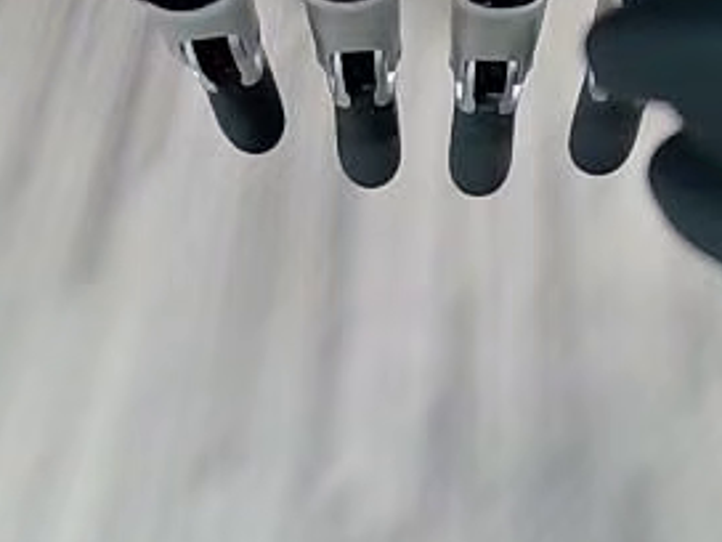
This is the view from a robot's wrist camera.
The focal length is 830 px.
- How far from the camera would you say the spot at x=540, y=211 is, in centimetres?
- Estimated at 87.0 centimetres.
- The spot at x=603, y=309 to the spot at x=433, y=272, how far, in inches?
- 7.6 inches
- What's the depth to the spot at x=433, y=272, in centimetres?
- About 77.9 centimetres from the camera.
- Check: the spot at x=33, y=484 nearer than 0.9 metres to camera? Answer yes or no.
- Yes
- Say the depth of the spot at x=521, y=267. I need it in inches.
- Depth: 32.4 inches.
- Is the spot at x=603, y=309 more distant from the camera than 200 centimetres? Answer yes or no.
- No
